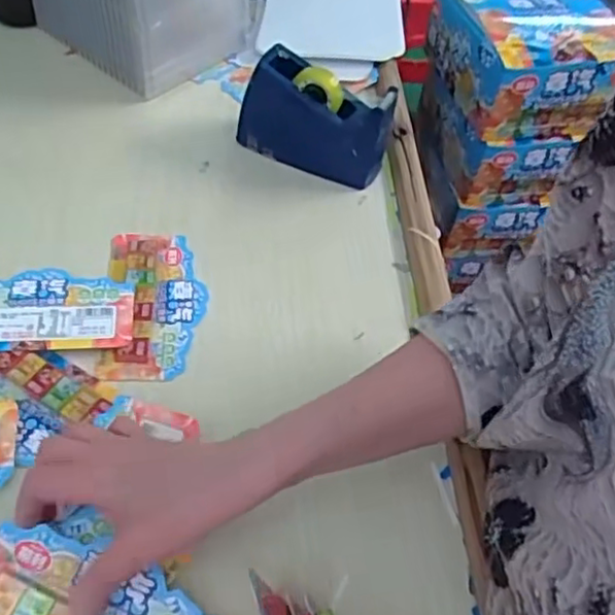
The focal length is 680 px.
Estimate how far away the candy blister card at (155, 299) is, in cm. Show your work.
Edges: (152, 235), (152, 381)
Real span ≈ 11.6 cm
Span in the image = 381 − 235 = 146 px
Depth = focal length × real span / span in the image = 680 × 11.6 / 146 = 54.0 cm
